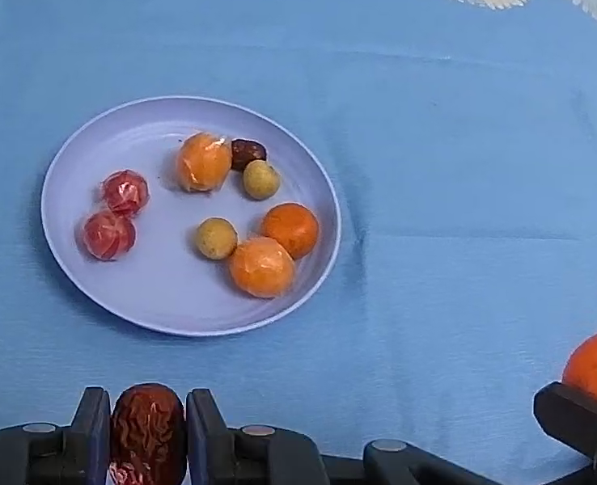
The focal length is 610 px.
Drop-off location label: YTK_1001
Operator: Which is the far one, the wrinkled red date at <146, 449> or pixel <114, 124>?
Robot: pixel <114, 124>
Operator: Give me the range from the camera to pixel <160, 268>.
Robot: 372 millimetres
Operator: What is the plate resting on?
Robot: The plate is on a blue cloth.
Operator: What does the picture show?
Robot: A robot gripper holds a wrinkled red date near a pale plate of small orange, tan, red and brown round items on a blue cloth, with another orange item in a gripper at the right edge.
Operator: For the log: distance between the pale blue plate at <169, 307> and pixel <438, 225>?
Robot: 214 millimetres
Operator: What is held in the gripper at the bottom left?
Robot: A wrinkled dark red date
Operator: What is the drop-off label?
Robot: YTK_1001
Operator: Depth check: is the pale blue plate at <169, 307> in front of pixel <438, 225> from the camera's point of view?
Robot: yes
